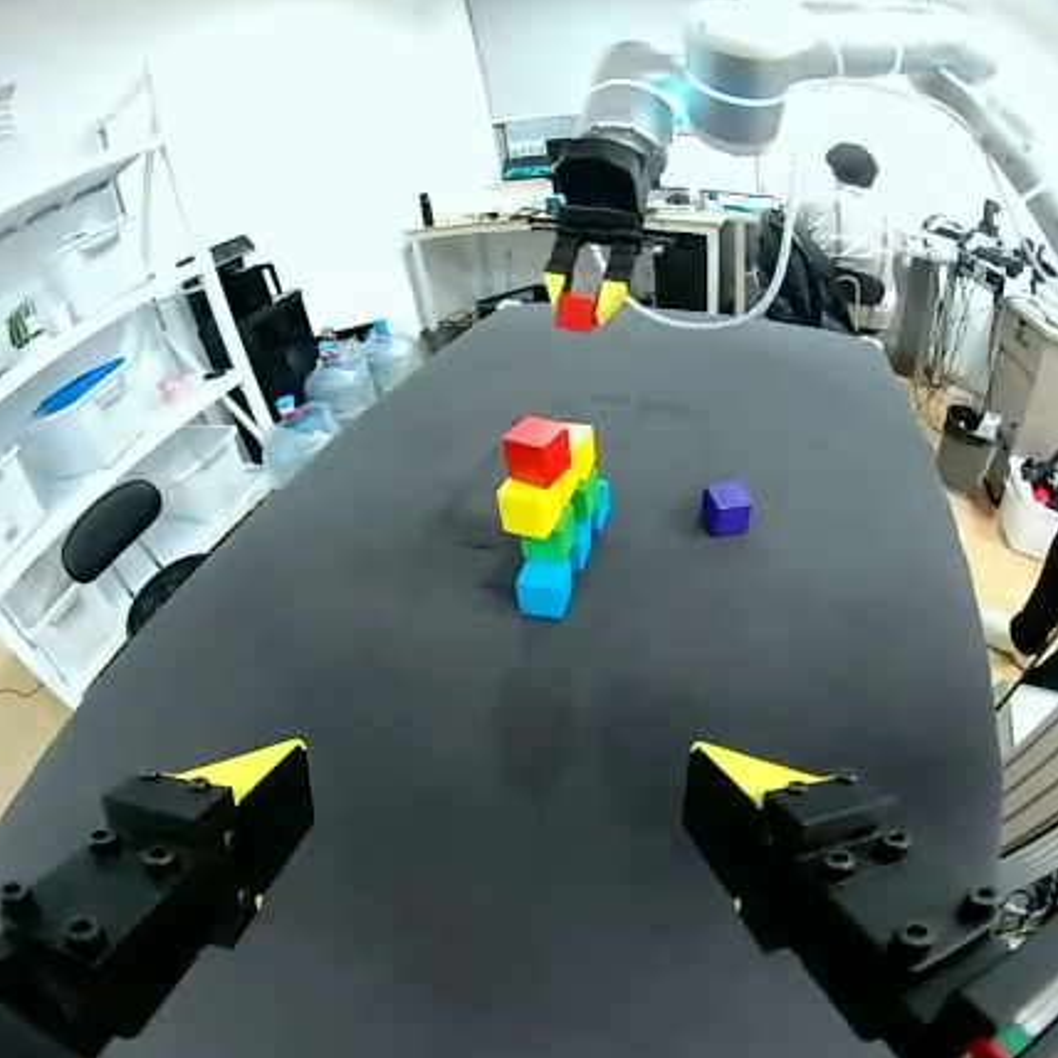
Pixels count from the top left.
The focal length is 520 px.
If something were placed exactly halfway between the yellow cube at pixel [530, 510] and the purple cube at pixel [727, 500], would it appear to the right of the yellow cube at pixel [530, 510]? Yes.
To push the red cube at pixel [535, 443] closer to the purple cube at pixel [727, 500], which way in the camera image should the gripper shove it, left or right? Right.
